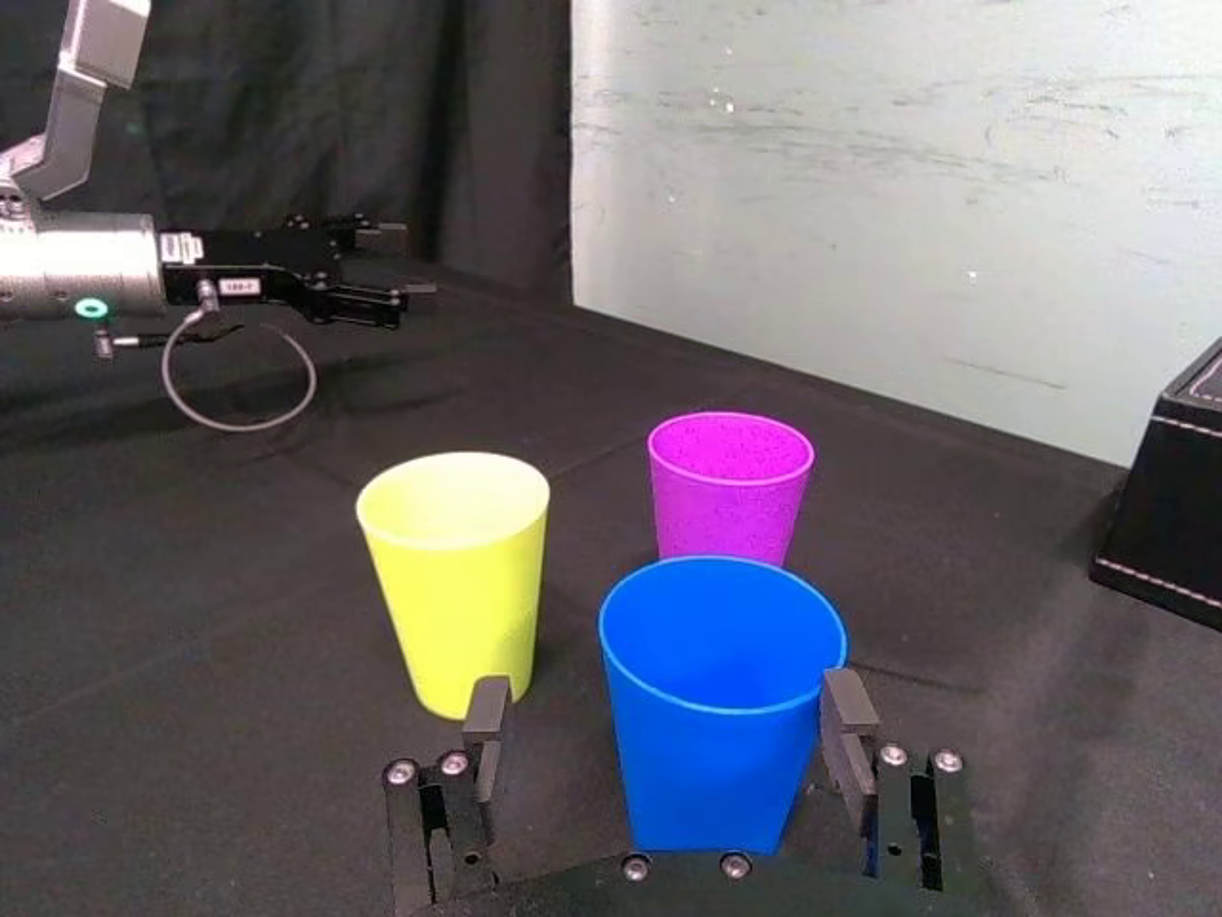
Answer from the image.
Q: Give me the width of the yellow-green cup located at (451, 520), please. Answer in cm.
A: Just about 5.3cm.
